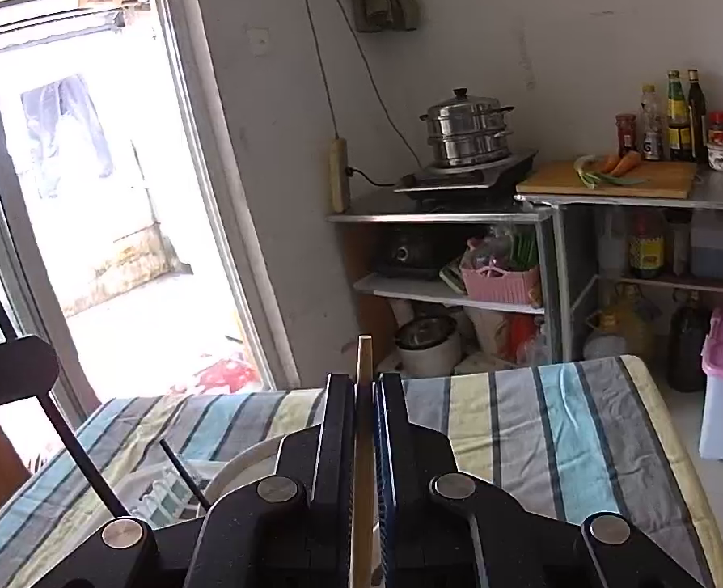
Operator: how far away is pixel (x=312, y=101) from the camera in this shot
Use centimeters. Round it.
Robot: I'd estimate 148 centimeters.
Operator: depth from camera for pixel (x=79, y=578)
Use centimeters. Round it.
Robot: Around 6 centimeters.
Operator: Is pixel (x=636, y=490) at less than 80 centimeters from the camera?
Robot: Yep
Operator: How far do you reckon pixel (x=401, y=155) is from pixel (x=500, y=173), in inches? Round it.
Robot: I get 24 inches.
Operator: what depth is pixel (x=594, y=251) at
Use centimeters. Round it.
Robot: I'd say 137 centimeters.
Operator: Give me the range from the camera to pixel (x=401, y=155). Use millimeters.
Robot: Approximately 1793 millimeters.
